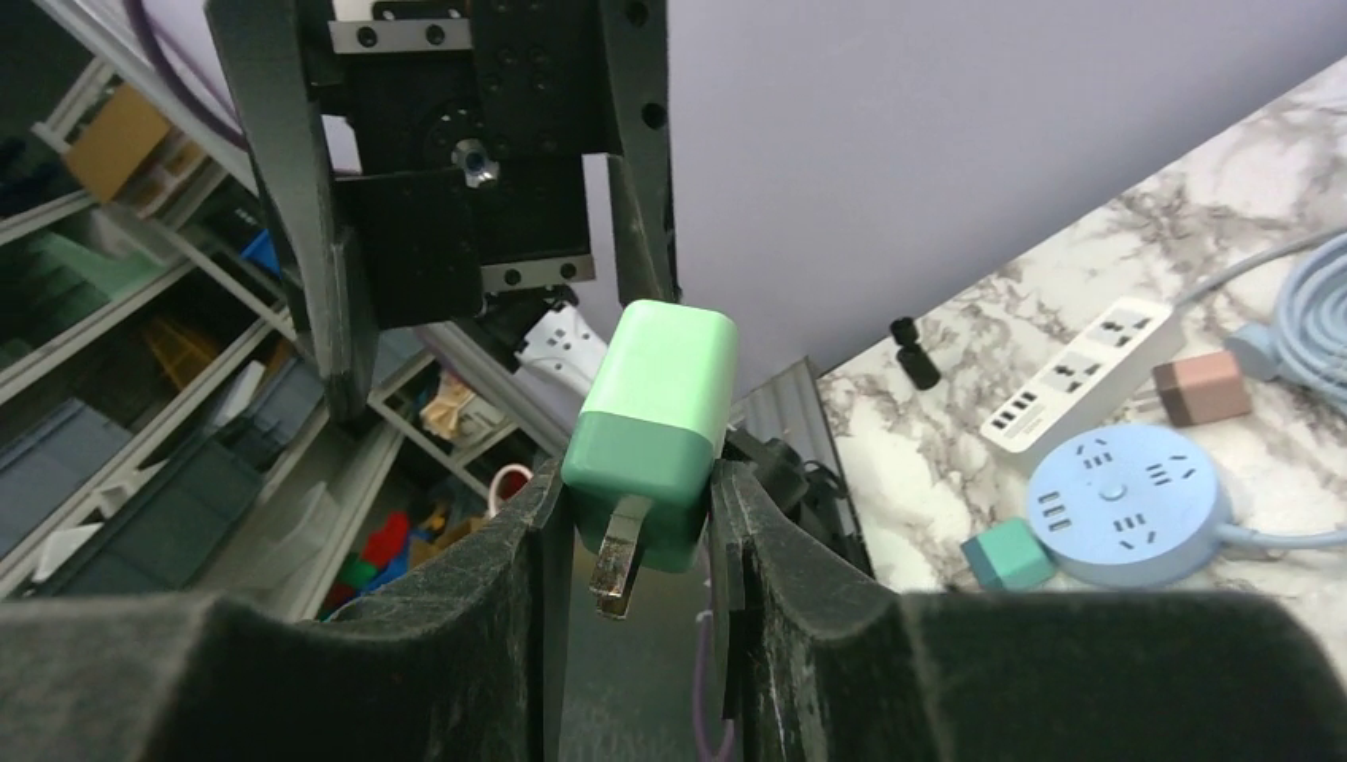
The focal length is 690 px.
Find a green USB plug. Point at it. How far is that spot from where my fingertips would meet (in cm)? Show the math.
Where the fingertips would meet: at (646, 470), depth ≈ 14.9 cm
Green USB plug: at (647, 440), depth ≈ 12.4 cm
Forward = object depth - fingertip depth = 12.4 - 14.9 = -2.5 cm
Right of the fingertips ≈ 0.1 cm
Down from the fingertips ≈ -0.8 cm
Distance = sqrt(forward^2 + right^2 + down^2) = sqrt((-2.5)^2 + 0.1^2 + (-0.8)^2) = 2.6 cm
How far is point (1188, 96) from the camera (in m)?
0.654
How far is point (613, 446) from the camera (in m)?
0.124
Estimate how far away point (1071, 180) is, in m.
0.699
